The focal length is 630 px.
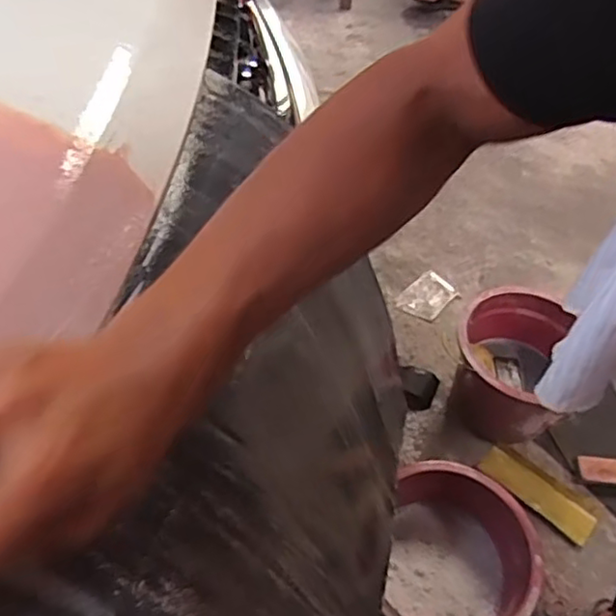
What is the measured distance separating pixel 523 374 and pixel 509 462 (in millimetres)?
188

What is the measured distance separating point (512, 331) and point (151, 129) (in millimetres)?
1090

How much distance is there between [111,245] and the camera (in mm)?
376

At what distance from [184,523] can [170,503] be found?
1.5 cm

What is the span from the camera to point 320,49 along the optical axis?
7.533 ft

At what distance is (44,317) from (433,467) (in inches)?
33.61

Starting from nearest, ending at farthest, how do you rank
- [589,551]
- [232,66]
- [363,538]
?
[232,66]
[363,538]
[589,551]

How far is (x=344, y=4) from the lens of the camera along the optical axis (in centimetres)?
262.0

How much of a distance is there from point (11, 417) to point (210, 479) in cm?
15.2

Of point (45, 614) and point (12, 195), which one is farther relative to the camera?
point (12, 195)

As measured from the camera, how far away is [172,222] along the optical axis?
0.414 m

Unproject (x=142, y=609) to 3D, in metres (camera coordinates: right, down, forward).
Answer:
(-0.080, 0.146, 0.308)

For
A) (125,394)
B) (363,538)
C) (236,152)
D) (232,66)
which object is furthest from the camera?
(363,538)

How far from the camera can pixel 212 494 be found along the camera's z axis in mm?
365

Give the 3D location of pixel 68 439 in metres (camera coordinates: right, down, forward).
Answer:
(-0.091, 0.050, 0.240)

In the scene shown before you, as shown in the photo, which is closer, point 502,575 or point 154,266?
point 154,266

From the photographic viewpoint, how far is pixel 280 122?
53.9cm

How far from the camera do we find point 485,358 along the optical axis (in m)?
1.351

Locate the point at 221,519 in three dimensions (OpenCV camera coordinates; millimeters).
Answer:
(-50, 123, 369)

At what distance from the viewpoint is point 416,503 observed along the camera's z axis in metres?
1.106

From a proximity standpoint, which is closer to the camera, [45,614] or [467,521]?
[45,614]

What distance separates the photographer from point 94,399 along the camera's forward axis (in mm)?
253

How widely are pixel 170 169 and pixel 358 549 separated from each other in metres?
0.406
